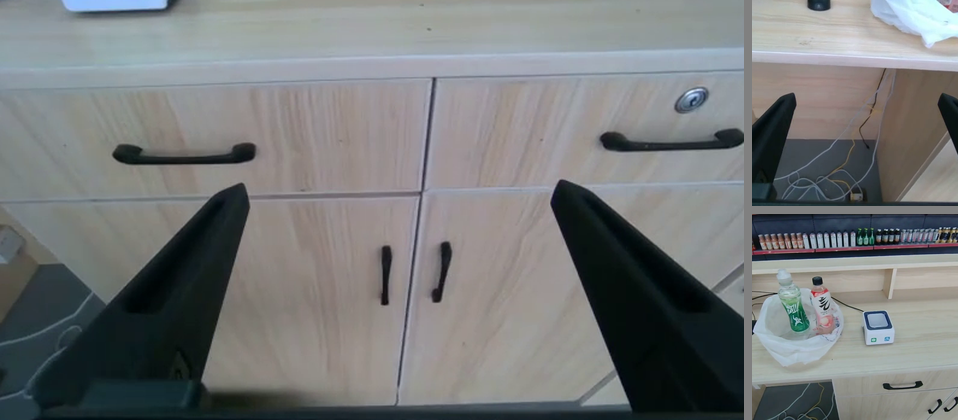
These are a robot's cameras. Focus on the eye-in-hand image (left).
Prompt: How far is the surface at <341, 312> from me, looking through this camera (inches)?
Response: 27.3

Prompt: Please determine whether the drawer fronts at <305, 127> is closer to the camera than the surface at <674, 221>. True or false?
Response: True

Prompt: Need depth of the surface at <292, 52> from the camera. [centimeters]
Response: 32.8

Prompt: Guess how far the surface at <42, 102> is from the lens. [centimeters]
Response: 33.2

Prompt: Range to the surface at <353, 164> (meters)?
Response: 0.404

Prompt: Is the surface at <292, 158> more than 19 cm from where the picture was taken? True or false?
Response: True

